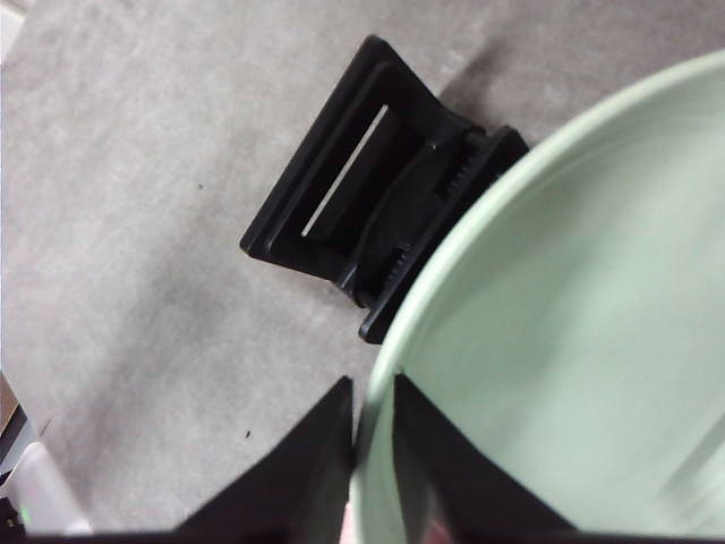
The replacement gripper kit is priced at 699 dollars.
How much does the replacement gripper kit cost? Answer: The replacement gripper kit costs 699 dollars.
The green plate at 566,341 — depth? Answer in inches. Roughly is fine. Return JSON. Answer: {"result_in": 6}
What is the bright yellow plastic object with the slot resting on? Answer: It's black, not yellow, and rests on a grey surface.
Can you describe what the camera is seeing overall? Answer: A large, round, pale green dish fills the right side of the view, with its rim between dark gripper fingers at the bottom. Next to it, a black plastic object with a slot in it sits on a grey, slightly mottled surface. Parts of a few other items show at the left edge.
What's farther from the viewpoint: the point at 559,391 or the point at 271,417? Return JSON. Answer: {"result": "point at 271,417"}
The point at 503,62 to the green plate at 566,341, how far? Answer in inches. Roughly is fine. Return JSON. Answer: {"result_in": 7}
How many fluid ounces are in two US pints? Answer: Two US pints make 32 US fluid ounces.
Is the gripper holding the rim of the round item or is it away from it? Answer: The gripper's fingers are on either side of the rim, so it appears to be holding it.
What's nearer the camera in this picture, the point at 580,297 or the point at 168,434? Return JSON. Answer: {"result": "point at 580,297"}
